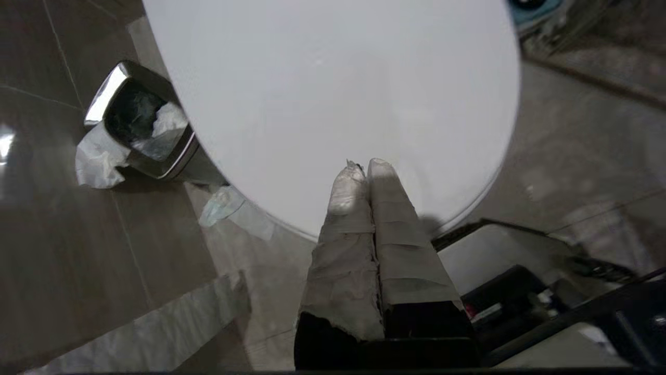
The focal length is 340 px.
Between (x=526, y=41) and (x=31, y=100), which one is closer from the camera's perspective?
(x=31, y=100)

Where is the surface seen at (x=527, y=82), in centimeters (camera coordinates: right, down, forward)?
(47.3, -26.5, 81.5)

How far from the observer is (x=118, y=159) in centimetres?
63.2

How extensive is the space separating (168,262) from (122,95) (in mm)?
367

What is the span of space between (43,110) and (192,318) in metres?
0.452

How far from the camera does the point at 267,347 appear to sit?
0.917m

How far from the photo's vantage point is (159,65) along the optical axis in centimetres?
99.4

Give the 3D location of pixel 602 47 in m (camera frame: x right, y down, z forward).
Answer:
(0.605, -0.324, 0.752)

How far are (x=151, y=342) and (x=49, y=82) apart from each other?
1.676 ft

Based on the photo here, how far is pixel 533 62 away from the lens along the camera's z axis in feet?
2.627

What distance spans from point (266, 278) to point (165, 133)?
0.443 meters

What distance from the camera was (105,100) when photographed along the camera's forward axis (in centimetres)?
65.2

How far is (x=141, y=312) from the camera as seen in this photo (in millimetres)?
637

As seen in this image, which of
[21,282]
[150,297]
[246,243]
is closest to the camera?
[21,282]

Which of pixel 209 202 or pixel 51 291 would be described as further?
pixel 209 202

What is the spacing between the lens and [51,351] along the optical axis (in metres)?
0.463

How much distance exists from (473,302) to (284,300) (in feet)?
1.589

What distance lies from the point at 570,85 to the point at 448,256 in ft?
1.830

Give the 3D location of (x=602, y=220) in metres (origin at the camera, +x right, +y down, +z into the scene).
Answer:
(0.639, 0.068, 0.792)

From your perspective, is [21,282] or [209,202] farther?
[209,202]

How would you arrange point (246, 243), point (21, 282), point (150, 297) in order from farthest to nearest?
point (246, 243)
point (150, 297)
point (21, 282)

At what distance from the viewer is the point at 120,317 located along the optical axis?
590 mm

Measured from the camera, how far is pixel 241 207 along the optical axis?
906 mm
